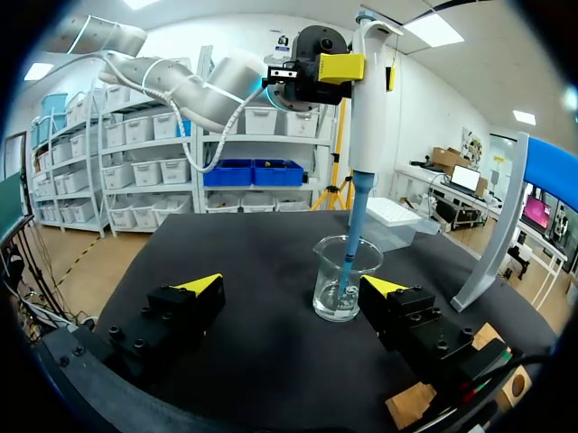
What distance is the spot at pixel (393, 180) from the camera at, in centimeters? The depth of the spot at pixel (393, 180) is 239.5 centimeters.
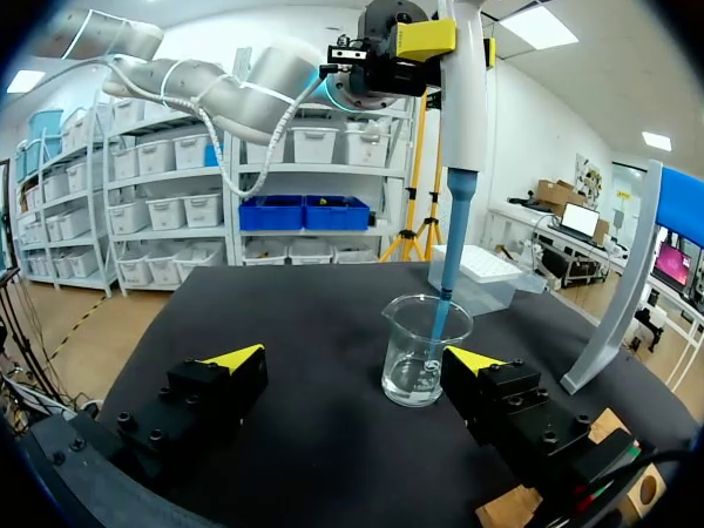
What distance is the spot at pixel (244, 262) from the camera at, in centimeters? The depth of the spot at pixel (244, 262) is 162.1 centimeters.
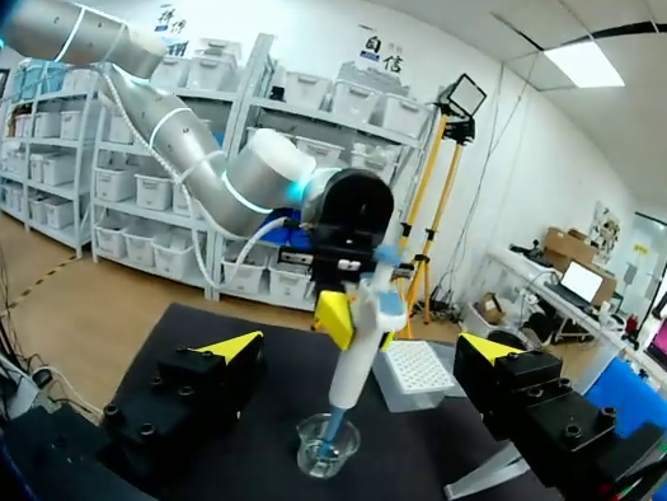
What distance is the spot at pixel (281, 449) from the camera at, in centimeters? The depth of the spot at pixel (281, 449) is 28.1 centimeters.
